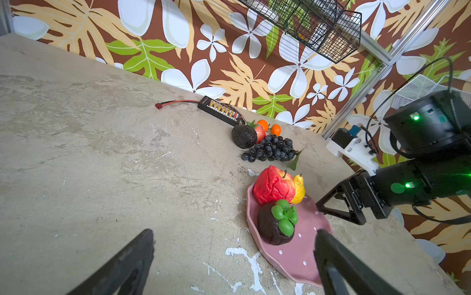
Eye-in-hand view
A grasp on the avocado at <244, 133> requires a jaw opening of about seven centimetres.
Measured from the camera, the closer of the red apple at <273, 187> and the avocado at <244, 133> is the red apple.
